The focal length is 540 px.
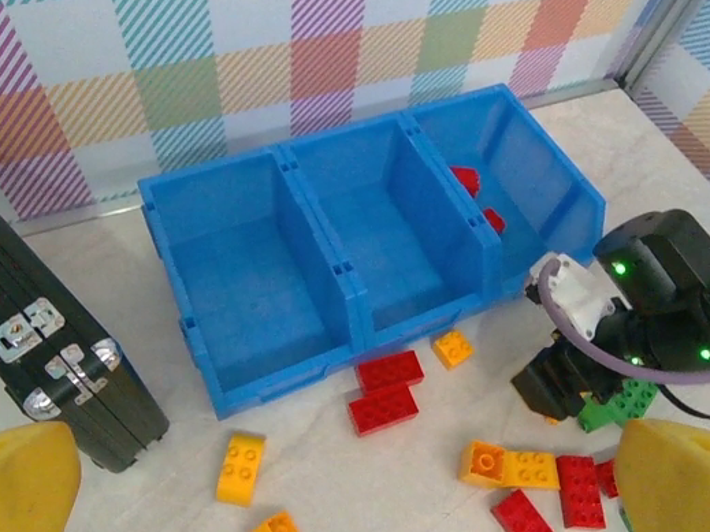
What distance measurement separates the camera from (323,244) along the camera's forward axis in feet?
1.709

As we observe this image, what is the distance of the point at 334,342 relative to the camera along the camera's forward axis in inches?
22.83

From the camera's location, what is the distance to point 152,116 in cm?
60.1

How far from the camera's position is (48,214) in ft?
2.128

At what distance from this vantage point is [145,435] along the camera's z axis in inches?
18.22

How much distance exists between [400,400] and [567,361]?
0.166 meters

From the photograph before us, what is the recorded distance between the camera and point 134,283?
60.1 cm

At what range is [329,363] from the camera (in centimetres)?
52.2

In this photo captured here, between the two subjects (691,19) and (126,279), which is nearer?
(126,279)

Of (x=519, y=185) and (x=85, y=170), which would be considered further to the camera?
(x=519, y=185)

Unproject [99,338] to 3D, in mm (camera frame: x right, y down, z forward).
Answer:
(-165, 47, 344)

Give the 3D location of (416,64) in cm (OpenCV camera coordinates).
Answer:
(8.2, -26.7, 70.5)

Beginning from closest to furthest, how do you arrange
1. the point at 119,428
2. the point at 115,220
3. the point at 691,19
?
the point at 119,428
the point at 115,220
the point at 691,19

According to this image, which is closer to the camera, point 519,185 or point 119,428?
point 119,428

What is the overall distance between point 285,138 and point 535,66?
0.405 meters

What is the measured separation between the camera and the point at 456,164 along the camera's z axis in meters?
0.738

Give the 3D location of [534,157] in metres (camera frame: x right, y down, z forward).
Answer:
(0.218, -0.132, 0.654)

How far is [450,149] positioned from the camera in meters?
0.720

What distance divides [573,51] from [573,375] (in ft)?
1.873

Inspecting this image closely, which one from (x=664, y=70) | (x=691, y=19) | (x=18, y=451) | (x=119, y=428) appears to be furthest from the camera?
(x=664, y=70)

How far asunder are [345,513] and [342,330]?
170mm

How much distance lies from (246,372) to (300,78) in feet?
1.155

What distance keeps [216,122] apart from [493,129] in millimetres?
355
